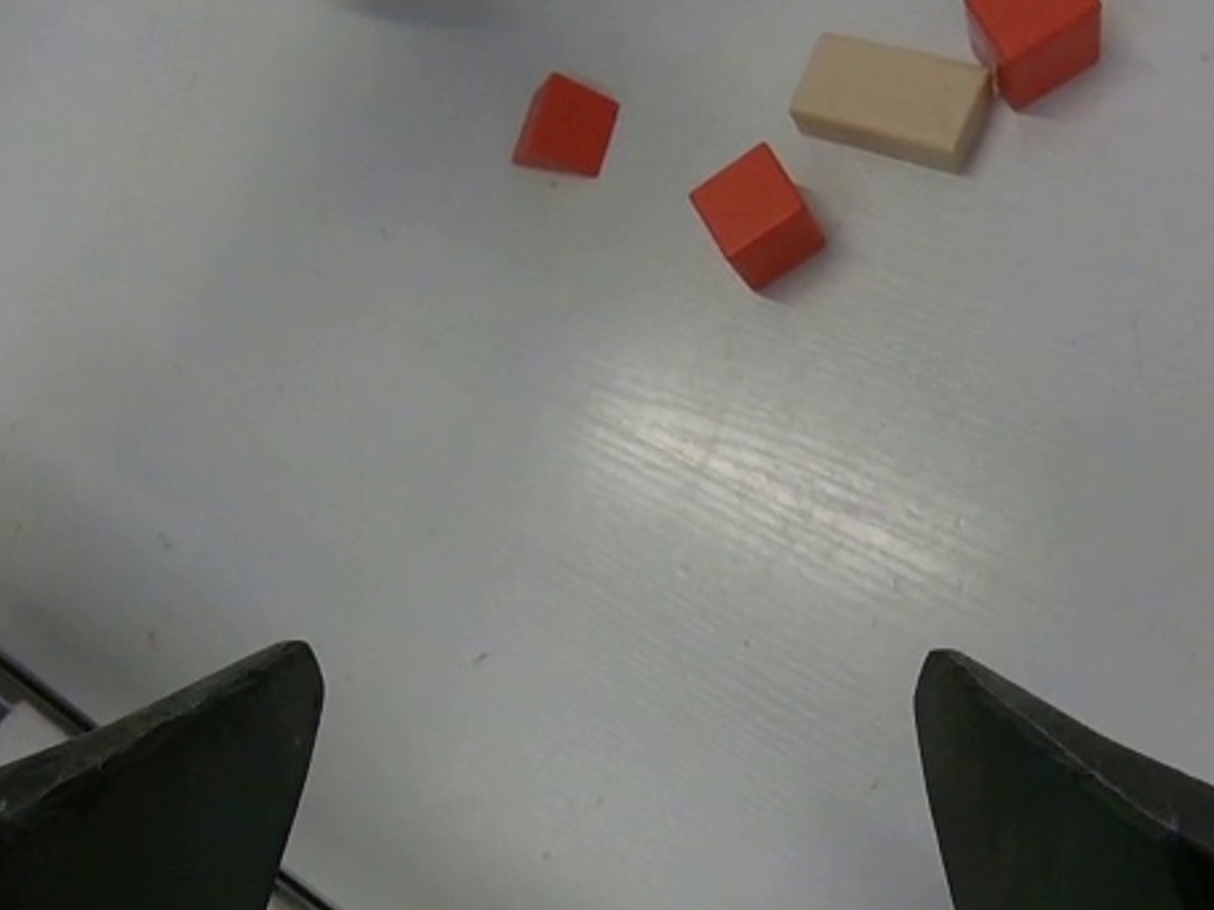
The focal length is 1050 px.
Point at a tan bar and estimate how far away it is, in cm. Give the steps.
Pixel: (889, 102)
Endpoints: (804, 75), (986, 124)
Span in pixels = √((986 − 804)² + (124 − 75)²) = 188 px
Physical span ≈ 6.2 cm
Distance = focal length × physical span ÷ span in pixels = 1050 × 6.2 ÷ 188 = 34.6 cm
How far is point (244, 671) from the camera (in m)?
0.13
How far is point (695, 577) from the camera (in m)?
0.35
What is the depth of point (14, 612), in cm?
47.0
